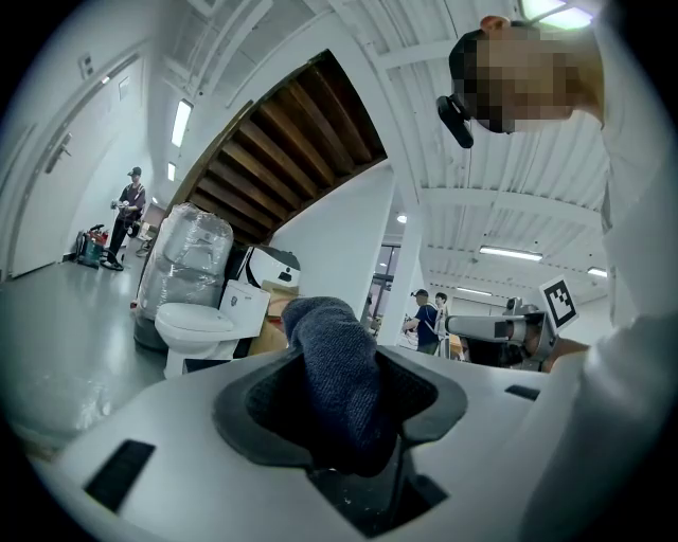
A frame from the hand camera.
Compute the depth of point (357,399) in camera coordinates. Tell me briefly.
Looking through the camera, point (357,399) is about 6.8 centimetres away.
Give the depth of point (366,376) relative to the camera. Tell me briefly.
The estimated depth of point (366,376) from the camera is 7.5 centimetres.
distance camera the cloth at (334,382)
Tell me briefly.
The distance between the lens and the cloth at (334,382) is 7.2 centimetres.
Who's closer to the camera, point (267,138) or point (350,182)? Tell me briefly.
Weighing point (267,138) against point (350,182) for camera distance, the nearer is point (267,138).
